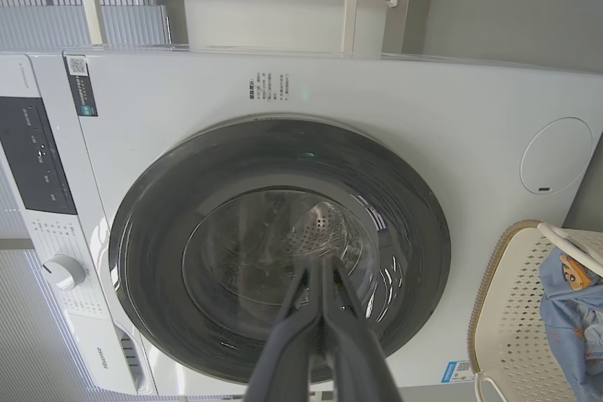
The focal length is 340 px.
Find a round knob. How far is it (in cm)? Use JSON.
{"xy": [61, 268], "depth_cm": 47.7}
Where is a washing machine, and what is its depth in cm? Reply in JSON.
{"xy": [208, 165], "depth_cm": 37.0}
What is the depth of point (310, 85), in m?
0.39
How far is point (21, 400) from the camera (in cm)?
207.9
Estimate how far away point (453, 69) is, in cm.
39.1
